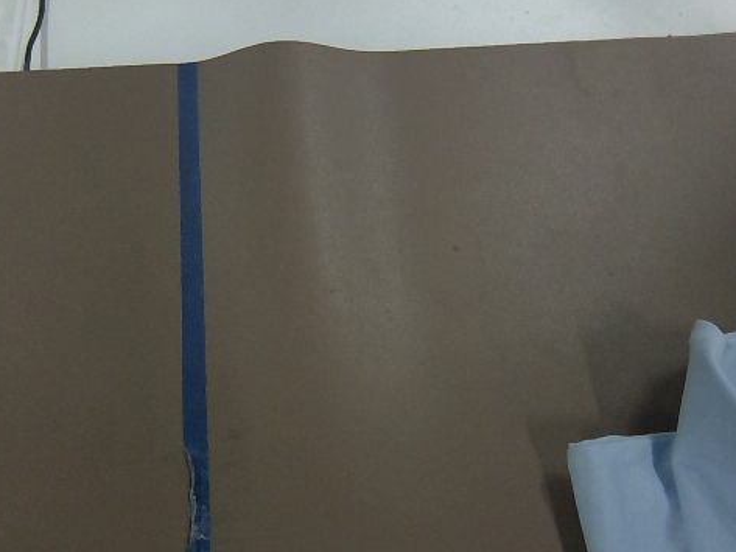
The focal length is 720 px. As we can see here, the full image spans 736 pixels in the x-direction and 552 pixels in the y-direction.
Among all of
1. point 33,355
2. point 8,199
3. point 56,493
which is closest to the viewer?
point 56,493

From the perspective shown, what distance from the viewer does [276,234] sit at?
0.336 m

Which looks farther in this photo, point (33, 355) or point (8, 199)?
point (8, 199)

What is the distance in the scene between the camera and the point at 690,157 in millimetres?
371

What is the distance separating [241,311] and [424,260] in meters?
0.087

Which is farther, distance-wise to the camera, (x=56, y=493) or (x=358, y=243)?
(x=358, y=243)

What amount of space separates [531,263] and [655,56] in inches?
5.76

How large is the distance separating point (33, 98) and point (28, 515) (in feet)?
0.669

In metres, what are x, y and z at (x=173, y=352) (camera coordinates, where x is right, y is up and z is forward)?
(-0.084, -0.033, 0.308)

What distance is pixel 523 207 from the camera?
35.2 cm

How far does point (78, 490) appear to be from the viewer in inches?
11.10

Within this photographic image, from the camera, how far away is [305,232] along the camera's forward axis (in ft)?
1.105

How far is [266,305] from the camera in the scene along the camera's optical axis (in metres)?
0.321

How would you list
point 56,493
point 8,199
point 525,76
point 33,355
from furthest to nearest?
point 525,76 > point 8,199 > point 33,355 > point 56,493

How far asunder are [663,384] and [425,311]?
108mm

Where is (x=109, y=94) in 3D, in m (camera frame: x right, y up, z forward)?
(-0.130, 0.092, 0.362)

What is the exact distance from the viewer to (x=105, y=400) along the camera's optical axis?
0.976ft

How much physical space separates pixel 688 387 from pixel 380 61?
0.217 metres

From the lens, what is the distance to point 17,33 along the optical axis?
0.501 metres

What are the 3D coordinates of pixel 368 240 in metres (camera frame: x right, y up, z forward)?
(0.000, 0.017, 0.338)

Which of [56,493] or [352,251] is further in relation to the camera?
[352,251]

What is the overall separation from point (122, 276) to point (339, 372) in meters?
0.108

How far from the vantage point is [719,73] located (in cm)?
39.4
